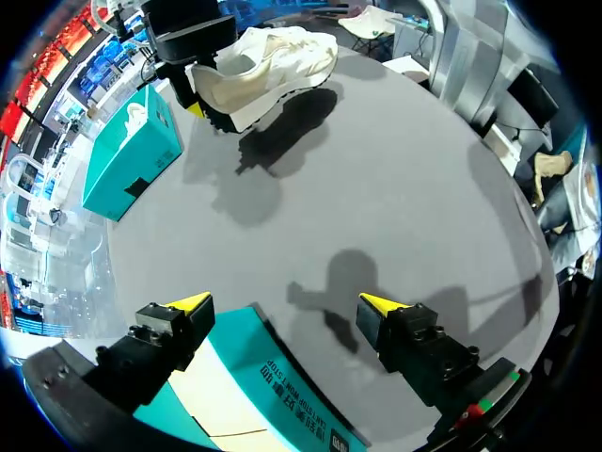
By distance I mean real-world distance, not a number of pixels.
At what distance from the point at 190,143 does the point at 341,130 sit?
363mm

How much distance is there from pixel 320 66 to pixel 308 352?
45.2cm

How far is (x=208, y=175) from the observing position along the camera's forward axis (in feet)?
1.237

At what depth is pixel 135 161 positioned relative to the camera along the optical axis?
0.337 m

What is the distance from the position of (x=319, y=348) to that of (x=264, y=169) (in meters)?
0.314

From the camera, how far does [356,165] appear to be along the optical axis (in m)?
0.322

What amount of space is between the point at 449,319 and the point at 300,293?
9.92 inches

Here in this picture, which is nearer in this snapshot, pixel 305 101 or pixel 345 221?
pixel 345 221

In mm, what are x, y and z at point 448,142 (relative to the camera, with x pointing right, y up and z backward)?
(323, 174, -299)

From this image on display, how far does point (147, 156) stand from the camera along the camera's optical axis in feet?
1.158

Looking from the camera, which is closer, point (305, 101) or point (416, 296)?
point (416, 296)

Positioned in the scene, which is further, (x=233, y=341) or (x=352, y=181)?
(x=352, y=181)

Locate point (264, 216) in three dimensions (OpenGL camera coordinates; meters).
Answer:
(-0.050, 0.016, -0.327)

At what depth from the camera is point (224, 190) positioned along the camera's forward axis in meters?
0.357

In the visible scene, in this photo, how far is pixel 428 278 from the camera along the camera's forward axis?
24.9 centimetres

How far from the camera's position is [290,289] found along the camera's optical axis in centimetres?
28.6

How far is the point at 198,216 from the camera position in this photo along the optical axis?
0.353 meters

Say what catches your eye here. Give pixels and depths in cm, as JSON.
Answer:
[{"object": "shoe", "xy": [273, 56], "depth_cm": 20.0}]
